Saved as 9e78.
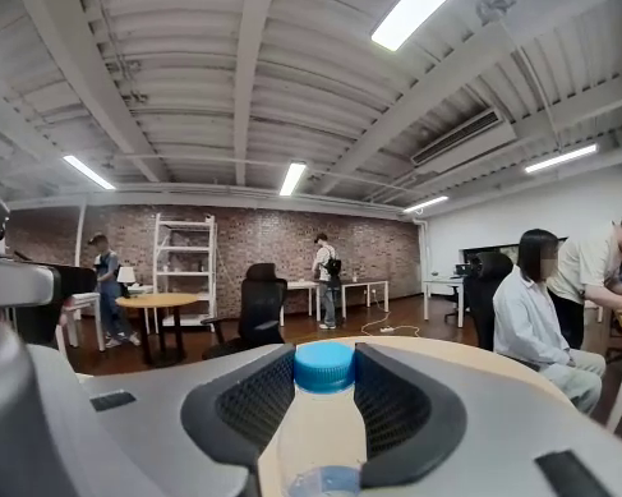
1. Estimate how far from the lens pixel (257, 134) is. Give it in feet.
8.3
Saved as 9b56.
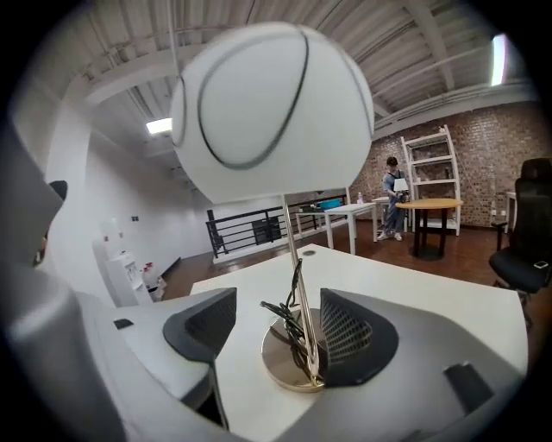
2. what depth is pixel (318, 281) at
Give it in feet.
1.2
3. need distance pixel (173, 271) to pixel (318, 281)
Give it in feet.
12.2
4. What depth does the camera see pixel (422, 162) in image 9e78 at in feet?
8.6
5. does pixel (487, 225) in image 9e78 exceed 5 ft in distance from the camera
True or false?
True
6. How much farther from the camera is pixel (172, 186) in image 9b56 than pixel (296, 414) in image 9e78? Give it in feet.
10.1
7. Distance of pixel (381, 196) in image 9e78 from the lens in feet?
15.0
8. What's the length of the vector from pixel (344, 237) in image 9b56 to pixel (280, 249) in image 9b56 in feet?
5.2
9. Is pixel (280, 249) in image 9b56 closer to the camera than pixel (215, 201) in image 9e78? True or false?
True
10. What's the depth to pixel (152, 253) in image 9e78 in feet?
11.0
